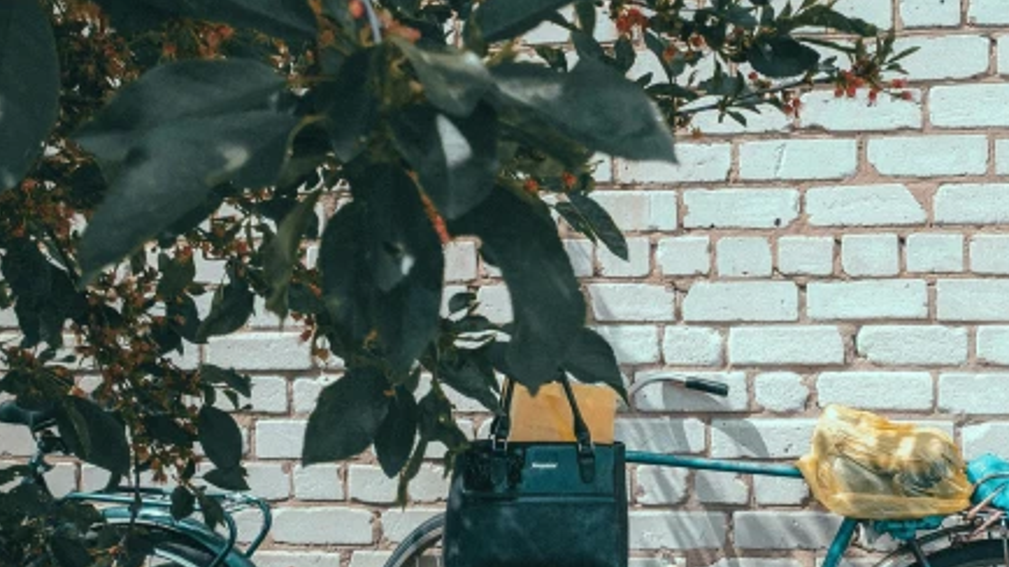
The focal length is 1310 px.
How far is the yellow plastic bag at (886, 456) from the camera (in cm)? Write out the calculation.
Endpoints: (801, 457), (973, 494)
Real size ≈ 31.8 cm
Size in the image = sqrt((973 - 801)^2 + (494 - 457)^2) = 176 px
Depth = focal length * real size / size in the image = 1310 * 31.8 / 176 = 236.7 cm
